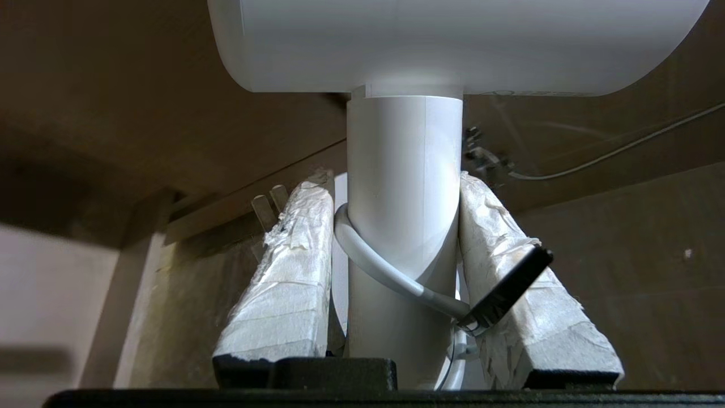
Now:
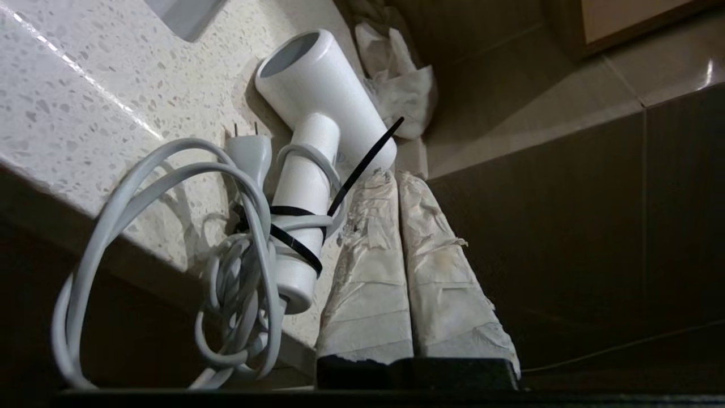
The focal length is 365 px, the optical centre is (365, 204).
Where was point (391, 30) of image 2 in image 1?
out of view
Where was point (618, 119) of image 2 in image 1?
out of view
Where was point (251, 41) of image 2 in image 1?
out of view
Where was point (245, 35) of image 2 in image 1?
out of view
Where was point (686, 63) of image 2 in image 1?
out of view
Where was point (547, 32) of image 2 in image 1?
out of view
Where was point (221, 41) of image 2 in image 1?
out of view
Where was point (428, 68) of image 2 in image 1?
out of view
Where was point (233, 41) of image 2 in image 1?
out of view
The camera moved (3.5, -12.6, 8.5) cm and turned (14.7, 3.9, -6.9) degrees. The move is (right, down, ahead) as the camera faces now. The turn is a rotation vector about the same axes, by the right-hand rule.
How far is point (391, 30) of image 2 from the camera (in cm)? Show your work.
Match in image 1: out of view, so can't triangulate
Estimated depth ≈ 49.5 cm
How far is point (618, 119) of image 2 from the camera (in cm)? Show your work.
Match in image 1: out of view, so can't triangulate
Estimated depth ≈ 42.0 cm
